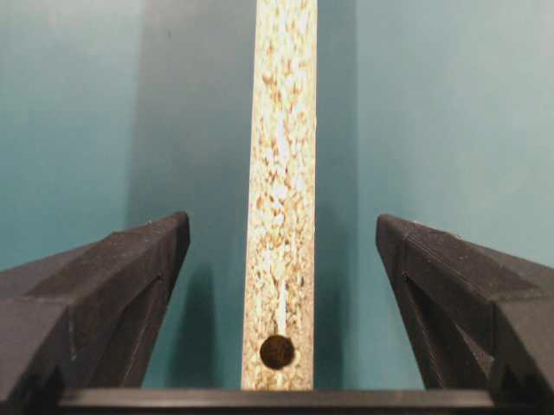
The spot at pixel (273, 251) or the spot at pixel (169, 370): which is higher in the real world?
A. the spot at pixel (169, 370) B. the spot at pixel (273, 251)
B. the spot at pixel (273, 251)
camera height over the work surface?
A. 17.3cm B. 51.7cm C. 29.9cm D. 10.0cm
A. 17.3cm
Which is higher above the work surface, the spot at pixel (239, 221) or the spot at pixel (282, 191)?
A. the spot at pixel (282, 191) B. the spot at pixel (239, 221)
A. the spot at pixel (282, 191)
